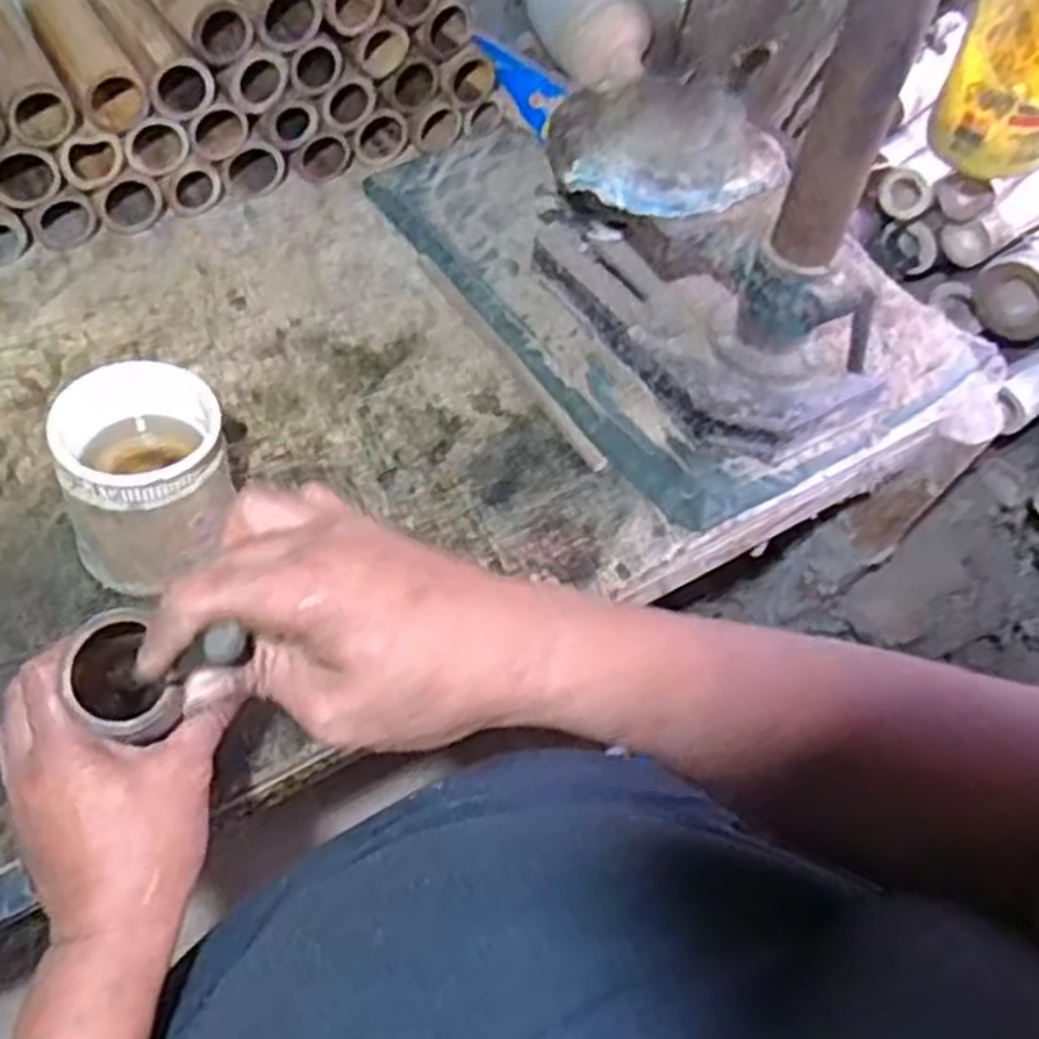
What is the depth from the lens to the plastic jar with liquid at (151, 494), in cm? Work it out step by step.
Opposite edges: (139, 361), (139, 599)
Actual size parallel to the image plane ≈ 14.9 cm
Size in pixels = 599 - 361 = 238 px
Focal length ≈ 970 px
Distance from the camera = focal length · actual size / size in pixels = 970 · 14.9 / 238 = 60.7 cm
